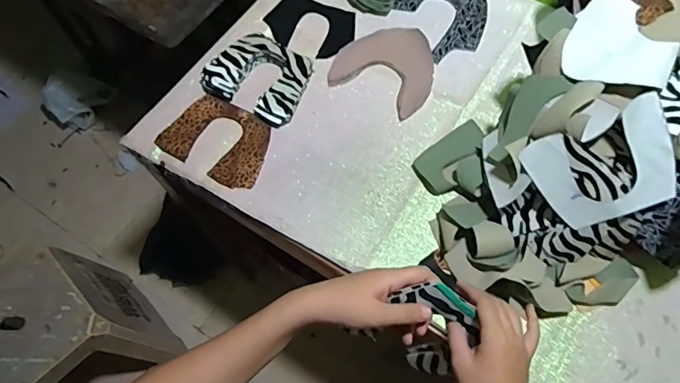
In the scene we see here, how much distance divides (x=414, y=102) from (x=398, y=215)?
0.193m

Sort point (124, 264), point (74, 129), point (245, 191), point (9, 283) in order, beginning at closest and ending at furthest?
point (245, 191) → point (9, 283) → point (124, 264) → point (74, 129)

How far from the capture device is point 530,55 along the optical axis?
625 mm

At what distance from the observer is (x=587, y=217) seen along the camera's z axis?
57.4cm

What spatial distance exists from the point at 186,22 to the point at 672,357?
0.897 metres

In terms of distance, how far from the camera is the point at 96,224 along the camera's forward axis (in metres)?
1.472

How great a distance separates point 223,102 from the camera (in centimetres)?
76.6

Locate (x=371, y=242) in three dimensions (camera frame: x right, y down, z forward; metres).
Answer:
(0.044, 0.073, 0.666)

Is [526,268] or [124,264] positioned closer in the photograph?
[526,268]

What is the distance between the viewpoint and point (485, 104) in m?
0.745

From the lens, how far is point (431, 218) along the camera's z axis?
0.673 metres

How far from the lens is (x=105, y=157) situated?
60.36 inches

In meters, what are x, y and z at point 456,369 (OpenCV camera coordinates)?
(0.107, 0.163, 0.423)

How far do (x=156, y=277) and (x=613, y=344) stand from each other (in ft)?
3.861

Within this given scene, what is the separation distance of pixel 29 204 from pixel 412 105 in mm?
1332

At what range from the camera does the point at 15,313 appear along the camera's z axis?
96.2 cm

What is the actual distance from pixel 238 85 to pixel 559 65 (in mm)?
475

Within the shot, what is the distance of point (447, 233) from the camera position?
25.05 inches

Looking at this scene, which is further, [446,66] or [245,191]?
[446,66]

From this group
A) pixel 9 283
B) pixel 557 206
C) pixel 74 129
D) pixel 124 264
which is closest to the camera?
pixel 557 206

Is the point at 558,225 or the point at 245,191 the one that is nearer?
the point at 558,225

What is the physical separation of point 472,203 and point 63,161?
1.389m

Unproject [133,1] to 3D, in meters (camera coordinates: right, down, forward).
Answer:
(-0.379, -0.347, 0.884)
